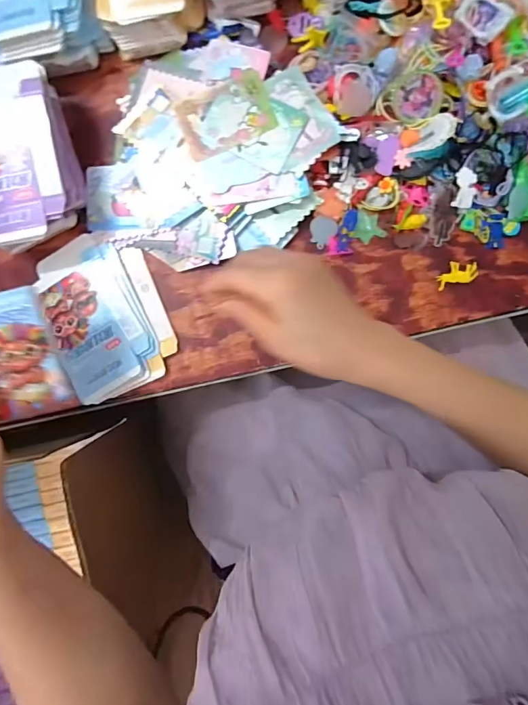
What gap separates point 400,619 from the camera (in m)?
0.209

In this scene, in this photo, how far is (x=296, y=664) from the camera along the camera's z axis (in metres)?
0.211

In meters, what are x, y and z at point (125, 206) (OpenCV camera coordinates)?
(-0.134, -0.145, 0.400)

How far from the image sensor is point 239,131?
0.368 meters

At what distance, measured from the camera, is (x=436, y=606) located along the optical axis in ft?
0.693

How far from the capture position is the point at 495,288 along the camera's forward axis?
1.267ft

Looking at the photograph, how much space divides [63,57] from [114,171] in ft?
0.356

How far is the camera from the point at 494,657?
0.194 m

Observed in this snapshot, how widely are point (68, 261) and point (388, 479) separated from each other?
1.151 feet

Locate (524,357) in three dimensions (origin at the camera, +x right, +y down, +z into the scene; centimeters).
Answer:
(30.2, 0.3, 46.8)

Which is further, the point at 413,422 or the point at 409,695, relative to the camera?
the point at 413,422

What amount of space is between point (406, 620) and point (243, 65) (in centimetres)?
43.7

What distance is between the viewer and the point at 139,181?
393mm

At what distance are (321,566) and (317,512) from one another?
0.042 metres

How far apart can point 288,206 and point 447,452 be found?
0.266 m

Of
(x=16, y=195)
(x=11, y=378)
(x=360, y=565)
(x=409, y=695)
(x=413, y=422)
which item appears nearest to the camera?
(x=409, y=695)

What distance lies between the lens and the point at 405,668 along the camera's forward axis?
198 millimetres

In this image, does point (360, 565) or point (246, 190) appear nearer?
point (360, 565)

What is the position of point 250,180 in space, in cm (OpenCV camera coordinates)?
(-1.2, -16.2, 37.2)

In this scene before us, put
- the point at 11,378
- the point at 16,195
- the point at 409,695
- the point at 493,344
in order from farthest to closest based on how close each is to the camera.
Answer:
1. the point at 493,344
2. the point at 16,195
3. the point at 11,378
4. the point at 409,695

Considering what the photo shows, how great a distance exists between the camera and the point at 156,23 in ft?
1.183

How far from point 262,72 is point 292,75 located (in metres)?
0.028

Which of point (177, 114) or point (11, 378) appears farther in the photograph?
point (177, 114)
